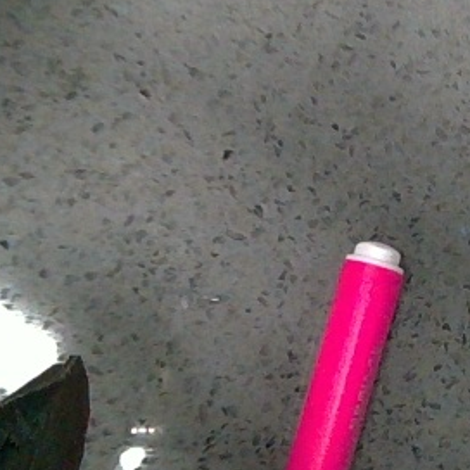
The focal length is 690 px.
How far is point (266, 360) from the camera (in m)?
0.174
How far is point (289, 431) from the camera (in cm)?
17.3
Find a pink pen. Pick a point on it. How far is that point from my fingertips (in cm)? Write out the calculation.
Where the fingertips would meet: pixel (365, 396), depth ≈ 10.0 cm
Pink pen: pixel (370, 284), depth ≈ 16.8 cm
Forward = object depth - fingertip depth = 16.8 - 10.0 = 6.8 cm
Right of the fingertips ≈ 0.7 cm
Down from the fingertips ≈ -1.2 cm
Distance = sqrt(forward^2 + right^2 + down^2) = sqrt(6.8^2 + 0.7^2 + (-1.2)^2) = 6.9 cm
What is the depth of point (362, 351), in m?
0.168
